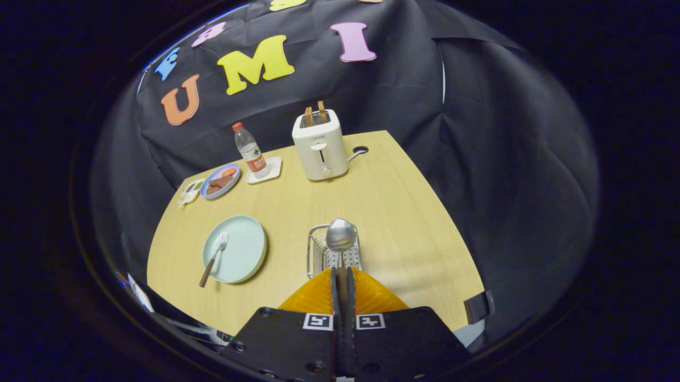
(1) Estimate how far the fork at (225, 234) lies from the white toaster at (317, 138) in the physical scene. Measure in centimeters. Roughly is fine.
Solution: 37cm.
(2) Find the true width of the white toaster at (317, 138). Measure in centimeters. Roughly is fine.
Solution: 12cm.
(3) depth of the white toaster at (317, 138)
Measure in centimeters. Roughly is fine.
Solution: 38cm.
